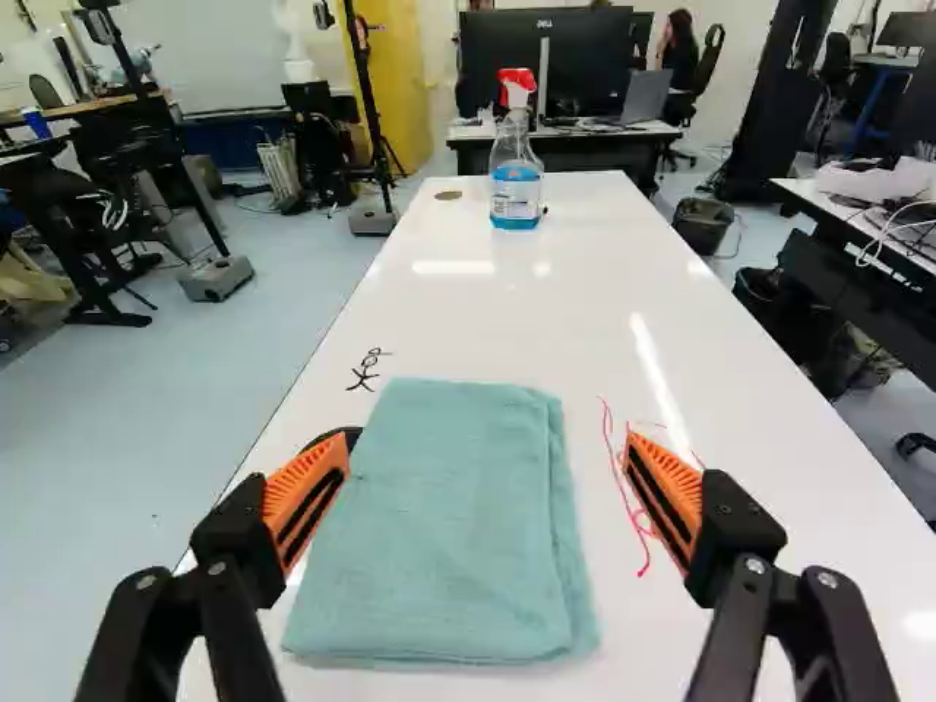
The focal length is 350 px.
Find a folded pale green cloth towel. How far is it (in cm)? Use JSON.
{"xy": [452, 525], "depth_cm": 26.8}
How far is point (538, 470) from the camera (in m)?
0.303
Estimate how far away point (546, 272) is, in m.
0.590
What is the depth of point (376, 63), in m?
3.272
